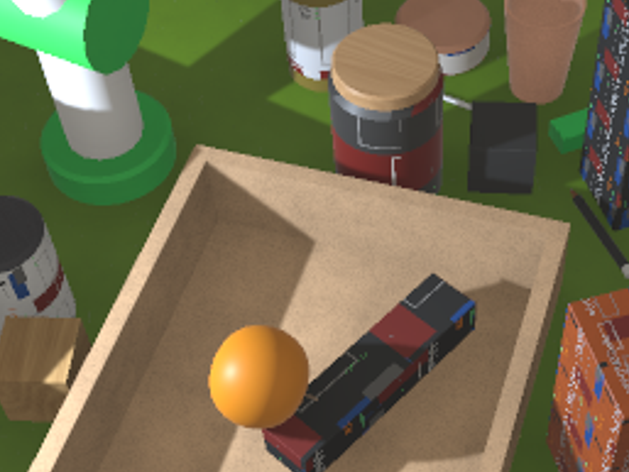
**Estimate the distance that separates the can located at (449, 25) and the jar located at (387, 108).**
0.221 m

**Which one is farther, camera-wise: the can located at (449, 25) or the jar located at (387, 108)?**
The can is the farther one.

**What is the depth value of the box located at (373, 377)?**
Its depth is about 0.920 m.

